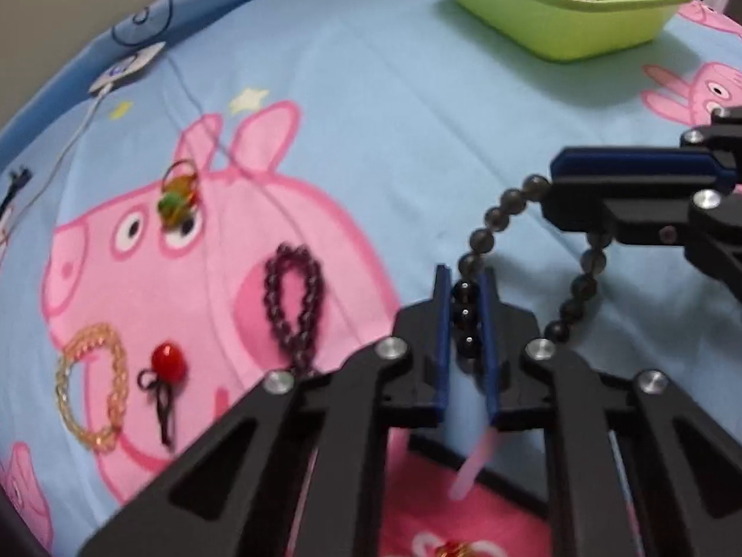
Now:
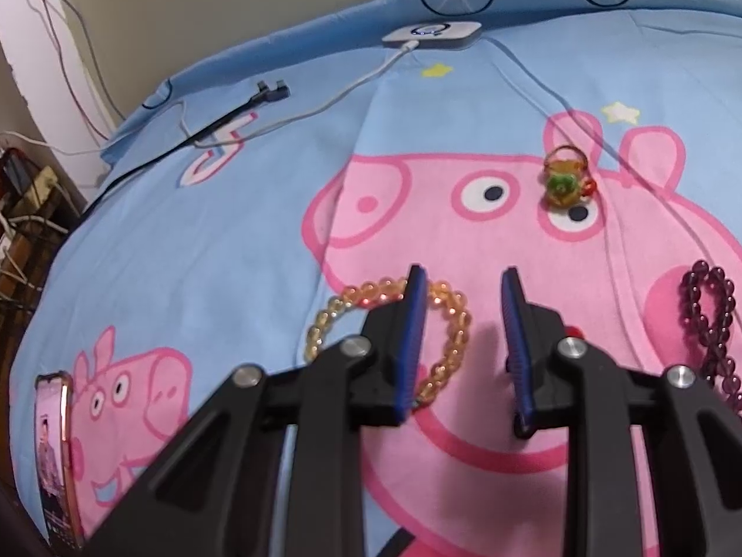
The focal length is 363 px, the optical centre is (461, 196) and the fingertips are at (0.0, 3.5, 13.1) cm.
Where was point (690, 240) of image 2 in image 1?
[282, 221]
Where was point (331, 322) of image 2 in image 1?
[64, 378]
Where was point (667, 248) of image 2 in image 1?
[258, 237]
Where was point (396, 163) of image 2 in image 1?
[81, 223]
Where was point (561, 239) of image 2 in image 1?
[172, 257]
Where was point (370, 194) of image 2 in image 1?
[67, 260]
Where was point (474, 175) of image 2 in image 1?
[124, 215]
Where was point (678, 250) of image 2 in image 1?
[269, 236]
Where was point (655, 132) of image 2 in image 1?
[273, 110]
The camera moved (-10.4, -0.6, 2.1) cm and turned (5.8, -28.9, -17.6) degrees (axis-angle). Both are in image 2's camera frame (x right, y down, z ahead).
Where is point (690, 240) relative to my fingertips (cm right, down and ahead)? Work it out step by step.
Match in image 1: (282, 221)
Lens distortion: too large to triangulate
Depth ≈ 13.9 cm
Right of the camera ≈ 10.3 cm
Down from the camera ≈ 2.0 cm
Offset = (right, down, depth) − fingertips = (10.3, 2.0, 13.9) − (0.0, 3.5, 13.1) = (10.3, -1.5, 0.8) cm
Would the fingertips close on that exact spot? no
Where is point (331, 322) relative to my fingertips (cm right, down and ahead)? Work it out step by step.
Match in image 1: (64, 378)
Lens distortion: too large to triangulate
Depth ≈ 13.8 cm
Right of the camera ≈ -5.4 cm
Down from the camera ≈ 5.3 cm
Offset = (right, down, depth) − fingertips = (-5.4, 5.3, 13.8) − (0.0, 3.5, 13.1) = (-5.4, 1.8, 0.7) cm
Would the fingertips close on that exact spot? no
